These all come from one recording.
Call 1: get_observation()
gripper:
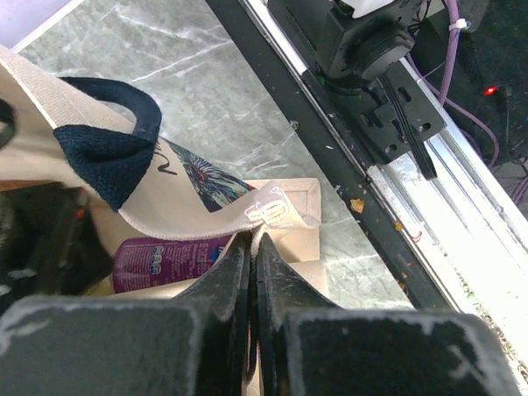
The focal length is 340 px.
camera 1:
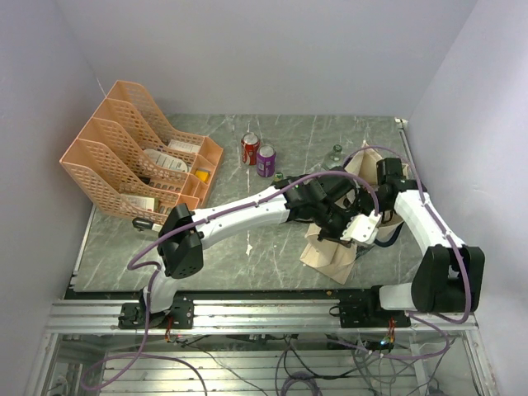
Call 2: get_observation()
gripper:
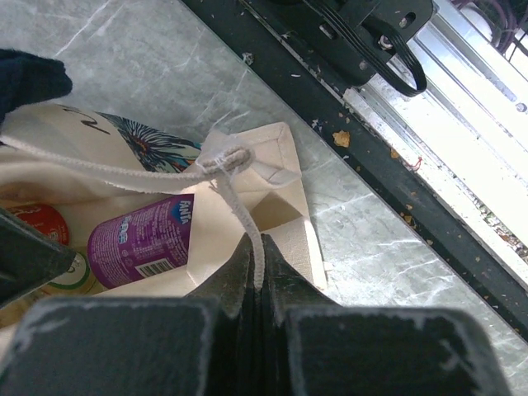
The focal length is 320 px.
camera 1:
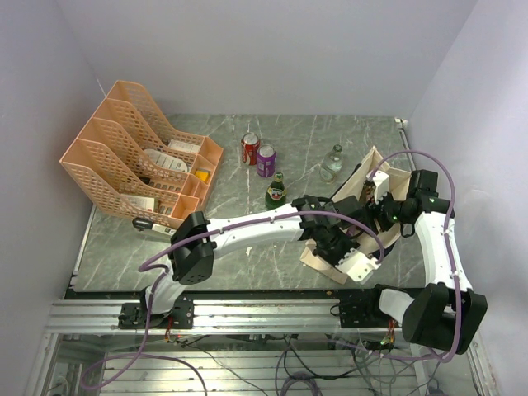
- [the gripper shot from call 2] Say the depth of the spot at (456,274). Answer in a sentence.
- Along the camera's viewing axis, the spot at (456,274) is 25.8 cm out.
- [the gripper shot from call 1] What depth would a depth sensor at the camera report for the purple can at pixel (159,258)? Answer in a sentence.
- Seen from the camera, the purple can at pixel (159,258) lies at a depth of 28.4 cm.
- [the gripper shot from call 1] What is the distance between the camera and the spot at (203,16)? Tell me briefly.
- The depth of the spot at (203,16) is 35.9 cm.
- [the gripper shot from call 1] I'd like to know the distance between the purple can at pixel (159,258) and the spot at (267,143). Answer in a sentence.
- The actual distance between the purple can at pixel (159,258) and the spot at (267,143) is close to 14.8 cm.
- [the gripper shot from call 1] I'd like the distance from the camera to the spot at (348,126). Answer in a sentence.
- Seen from the camera, the spot at (348,126) lies at a depth of 32.5 cm.
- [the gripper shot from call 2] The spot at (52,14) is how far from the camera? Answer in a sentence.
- By my estimate, the spot at (52,14) is 28.5 cm from the camera.
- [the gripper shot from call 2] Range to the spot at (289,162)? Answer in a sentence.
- The spot at (289,162) appears at a camera distance of 26.0 cm.
